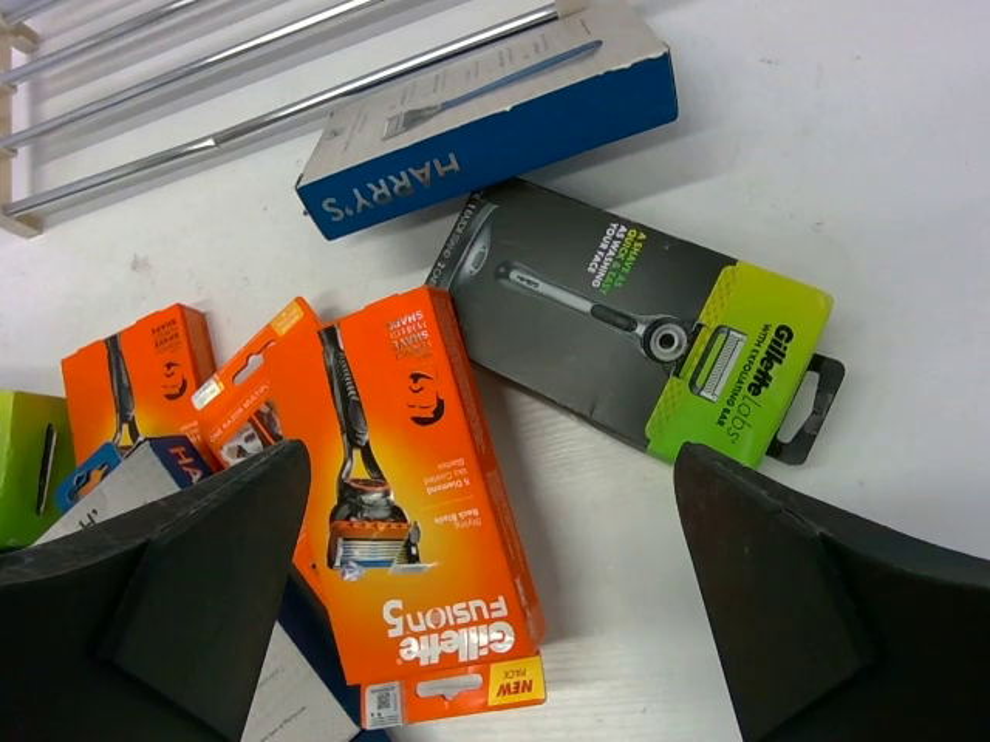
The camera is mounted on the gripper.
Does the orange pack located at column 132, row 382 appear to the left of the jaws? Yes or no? yes
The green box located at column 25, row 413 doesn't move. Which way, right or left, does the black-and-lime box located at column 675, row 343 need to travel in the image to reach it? left
